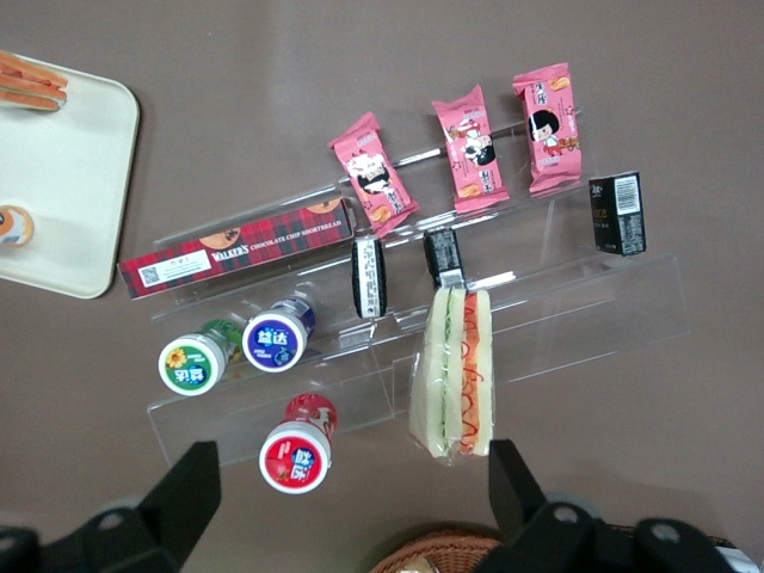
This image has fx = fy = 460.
Query: What is the separation between the fingertips and the red-and-yellow sandwich near (454, 371)? Measure in inches. Leave out the unit.
Result: 8.7
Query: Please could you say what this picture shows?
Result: The picture shows a robot gripper's view of packaged snacks, small containers and a sandwich arranged on and around a clear tiered display rack.
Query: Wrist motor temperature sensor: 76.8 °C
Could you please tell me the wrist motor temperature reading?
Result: It reads 76.8 °C.
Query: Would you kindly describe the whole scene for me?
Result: A clear tiered plastic rack sits on a grey-brown surface, holding pink snack packets, a red plaid cookie box, small black boxes, white-lidded containers and a wrapped sandwich. A cream tray with more food is partly visible on the left. Black gripper fingers and part of a wicker basket appear along the bottom edge.
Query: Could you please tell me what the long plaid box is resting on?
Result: The long plaid box is resting on the clear plastic tiered rack.
